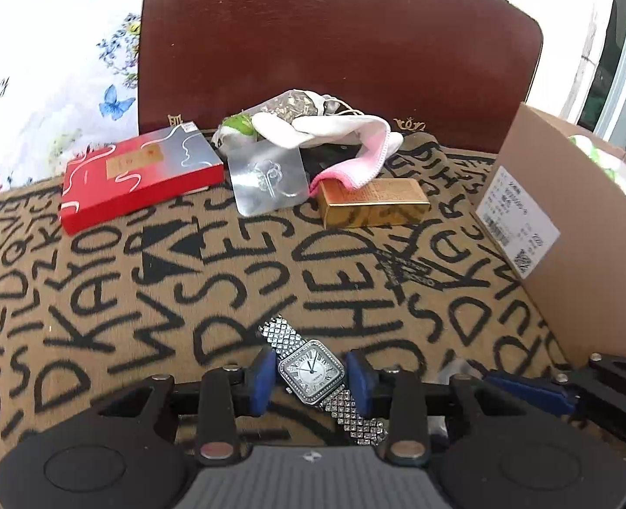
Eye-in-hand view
Input: What's the spatial distance between the surface at <459, 105> and the lettered cloth at <98, 287>?
Output: 43cm
Input: depth from camera for the surface at <305, 125>
Output: 24cm
Input: what is distance of the surface at <480, 365> to the camera
Output: 17cm
